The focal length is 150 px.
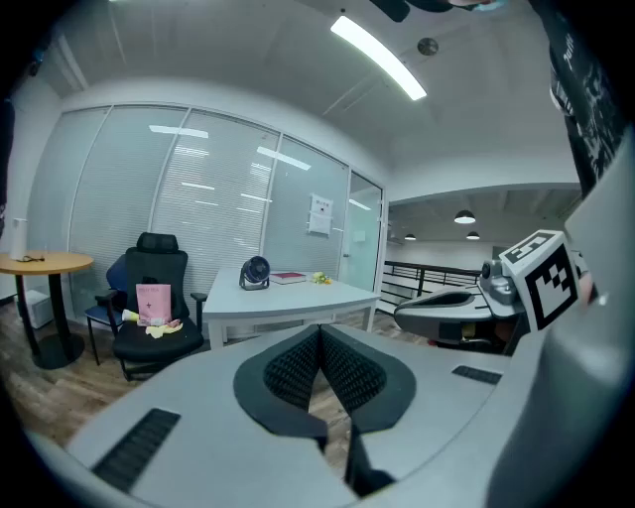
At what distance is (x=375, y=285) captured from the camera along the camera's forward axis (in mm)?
2715

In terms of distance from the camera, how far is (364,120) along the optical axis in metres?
2.19

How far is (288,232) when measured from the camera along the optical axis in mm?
1686

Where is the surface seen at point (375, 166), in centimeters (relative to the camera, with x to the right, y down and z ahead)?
(108.6, -164.4, 248.7)

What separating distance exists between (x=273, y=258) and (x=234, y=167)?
1060 millimetres

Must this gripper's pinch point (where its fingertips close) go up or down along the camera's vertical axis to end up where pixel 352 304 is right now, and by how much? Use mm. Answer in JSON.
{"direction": "down", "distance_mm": 248}

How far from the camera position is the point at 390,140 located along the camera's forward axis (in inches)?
103.55

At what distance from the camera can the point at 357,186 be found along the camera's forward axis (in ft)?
7.72

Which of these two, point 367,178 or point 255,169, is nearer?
point 255,169

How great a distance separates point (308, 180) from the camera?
1.78 meters

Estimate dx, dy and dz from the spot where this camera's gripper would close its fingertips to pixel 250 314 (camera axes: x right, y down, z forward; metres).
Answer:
(-0.272, 0.186, 0.429)

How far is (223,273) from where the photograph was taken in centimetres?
112.6

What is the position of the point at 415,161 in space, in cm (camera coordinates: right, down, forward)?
(187.9, -178.3, 232.6)

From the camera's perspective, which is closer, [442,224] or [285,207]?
[285,207]

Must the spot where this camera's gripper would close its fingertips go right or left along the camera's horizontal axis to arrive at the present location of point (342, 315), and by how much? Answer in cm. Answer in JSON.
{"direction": "right", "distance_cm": 41.0}

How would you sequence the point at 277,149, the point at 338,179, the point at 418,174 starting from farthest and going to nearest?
1. the point at 418,174
2. the point at 338,179
3. the point at 277,149

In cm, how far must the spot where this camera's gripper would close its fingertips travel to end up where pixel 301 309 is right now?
58.6

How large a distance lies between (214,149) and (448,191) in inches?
128.21

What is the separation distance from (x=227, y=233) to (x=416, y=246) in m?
4.46

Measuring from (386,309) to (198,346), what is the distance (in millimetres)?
3611

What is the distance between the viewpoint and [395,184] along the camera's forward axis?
2.66 metres

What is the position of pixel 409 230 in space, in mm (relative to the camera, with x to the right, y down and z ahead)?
(2666, -666, 3954)

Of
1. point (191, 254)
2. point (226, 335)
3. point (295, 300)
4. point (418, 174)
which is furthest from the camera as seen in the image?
point (418, 174)

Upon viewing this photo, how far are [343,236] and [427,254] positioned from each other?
9.812ft

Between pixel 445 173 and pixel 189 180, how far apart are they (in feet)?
11.57

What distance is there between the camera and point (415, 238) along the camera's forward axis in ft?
12.11

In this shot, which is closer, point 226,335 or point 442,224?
point 226,335
